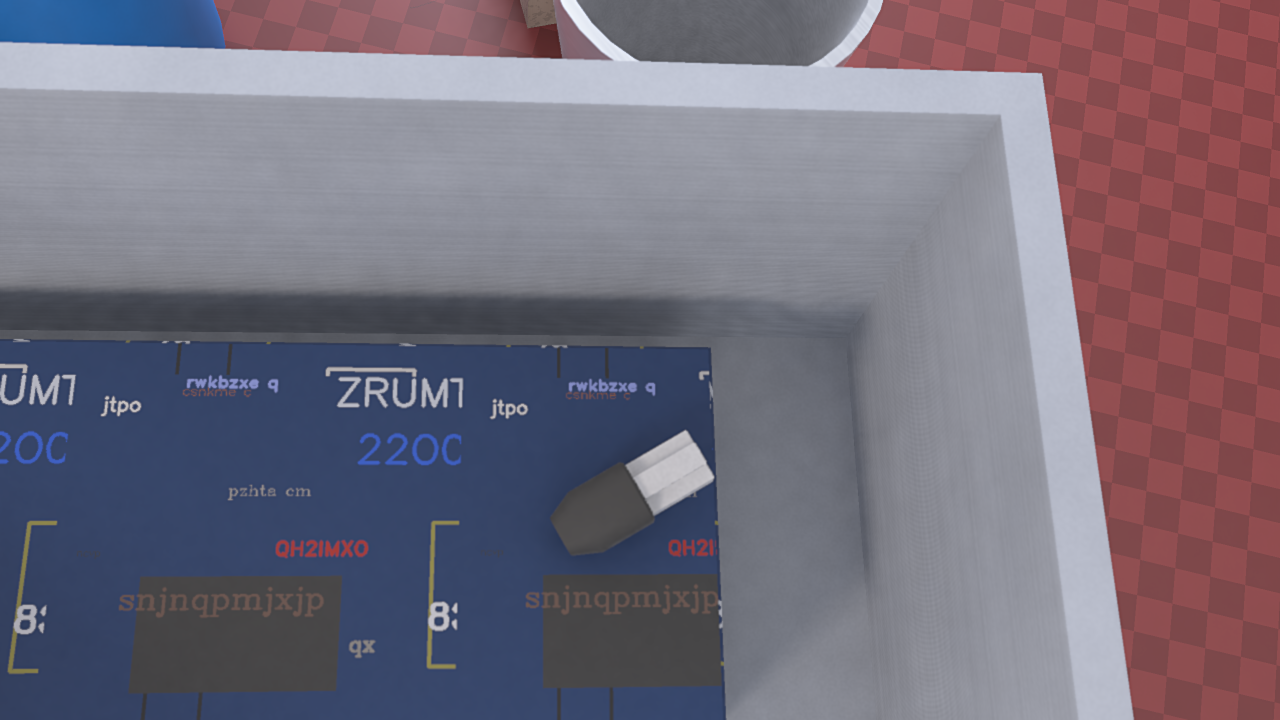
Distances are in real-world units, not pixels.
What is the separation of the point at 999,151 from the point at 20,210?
192 mm

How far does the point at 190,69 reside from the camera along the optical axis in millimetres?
226

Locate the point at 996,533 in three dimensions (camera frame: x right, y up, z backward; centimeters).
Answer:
(6.4, -3.1, -23.9)

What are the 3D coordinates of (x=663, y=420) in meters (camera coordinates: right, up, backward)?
(0.005, -0.013, -0.294)

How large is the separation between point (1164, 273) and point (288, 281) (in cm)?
23.5

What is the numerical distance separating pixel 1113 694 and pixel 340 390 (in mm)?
169

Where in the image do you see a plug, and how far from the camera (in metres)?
(629, 496), 0.271 metres

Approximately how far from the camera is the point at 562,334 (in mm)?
340

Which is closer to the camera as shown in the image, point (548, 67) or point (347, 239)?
point (548, 67)

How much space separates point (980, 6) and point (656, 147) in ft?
0.61

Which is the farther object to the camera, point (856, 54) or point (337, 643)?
point (856, 54)

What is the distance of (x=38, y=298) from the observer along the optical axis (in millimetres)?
309

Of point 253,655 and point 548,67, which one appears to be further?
point 253,655

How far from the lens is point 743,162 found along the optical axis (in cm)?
25.3

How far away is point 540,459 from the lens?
0.29m

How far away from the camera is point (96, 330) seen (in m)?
0.33

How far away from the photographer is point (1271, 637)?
33.5 cm

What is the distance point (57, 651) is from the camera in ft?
0.87
